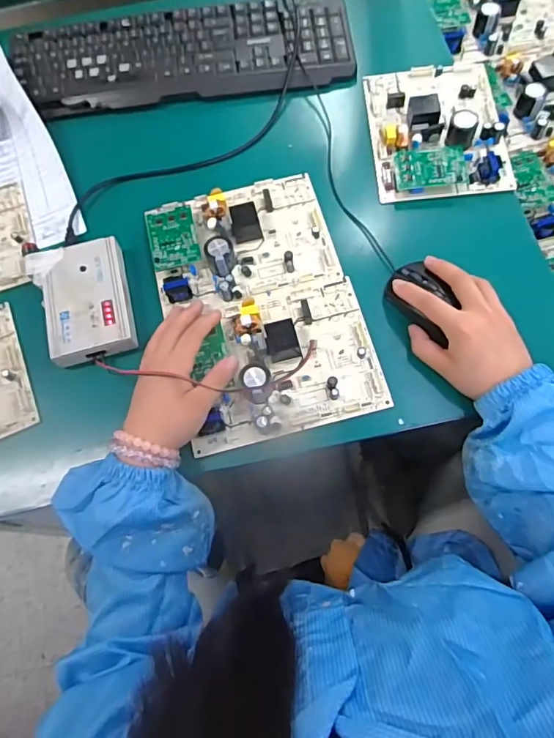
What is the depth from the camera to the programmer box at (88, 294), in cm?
50.9
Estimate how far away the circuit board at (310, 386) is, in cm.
47.1
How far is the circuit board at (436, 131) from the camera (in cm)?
56.3
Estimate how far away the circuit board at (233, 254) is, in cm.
52.1
